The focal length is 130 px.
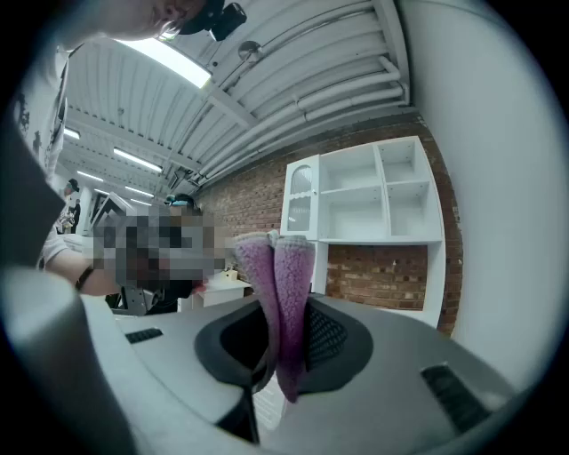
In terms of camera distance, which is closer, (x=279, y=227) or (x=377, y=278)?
(x=377, y=278)

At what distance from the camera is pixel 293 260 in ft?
0.28

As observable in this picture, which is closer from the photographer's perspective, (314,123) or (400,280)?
(400,280)

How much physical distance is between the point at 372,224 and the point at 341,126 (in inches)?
46.76

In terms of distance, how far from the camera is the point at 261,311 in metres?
0.08

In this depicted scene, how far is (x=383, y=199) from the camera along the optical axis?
65.8cm

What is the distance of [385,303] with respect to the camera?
2.470 ft

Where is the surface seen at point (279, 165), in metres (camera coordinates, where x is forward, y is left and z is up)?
(1.688, 0.063, 0.789)

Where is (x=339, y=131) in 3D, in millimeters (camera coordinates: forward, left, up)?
(1269, -616, 1050)

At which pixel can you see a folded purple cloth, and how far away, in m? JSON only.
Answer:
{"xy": [282, 298], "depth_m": 0.079}

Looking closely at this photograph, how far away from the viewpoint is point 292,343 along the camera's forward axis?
0.257ft

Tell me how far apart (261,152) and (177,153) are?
2175mm

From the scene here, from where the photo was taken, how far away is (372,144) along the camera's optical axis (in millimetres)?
732

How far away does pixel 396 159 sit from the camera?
0.77 m

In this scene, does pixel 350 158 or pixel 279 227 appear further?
pixel 279 227

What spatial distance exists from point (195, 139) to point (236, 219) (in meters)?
1.81

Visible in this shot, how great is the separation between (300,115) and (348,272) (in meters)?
1.64

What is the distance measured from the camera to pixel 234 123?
170.9 centimetres
